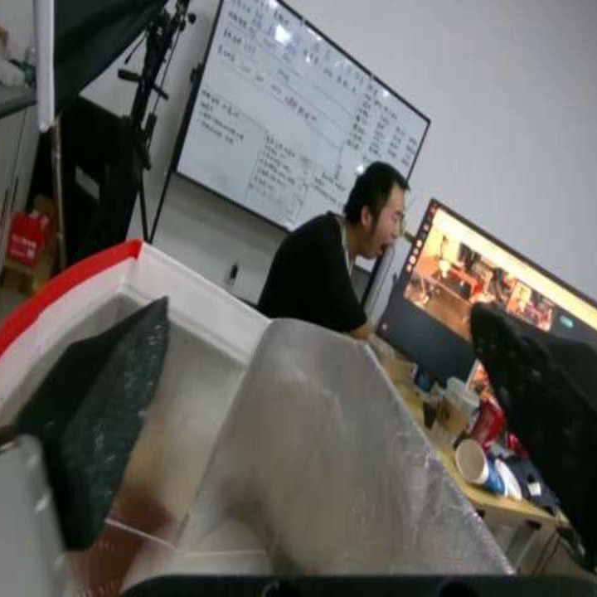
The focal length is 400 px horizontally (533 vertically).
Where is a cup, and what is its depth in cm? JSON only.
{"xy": [478, 471], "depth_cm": 107.1}
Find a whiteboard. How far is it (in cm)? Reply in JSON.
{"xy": [290, 117], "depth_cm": 235.5}
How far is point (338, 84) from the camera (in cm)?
239.4
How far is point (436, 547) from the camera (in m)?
0.241
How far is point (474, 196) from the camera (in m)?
3.002
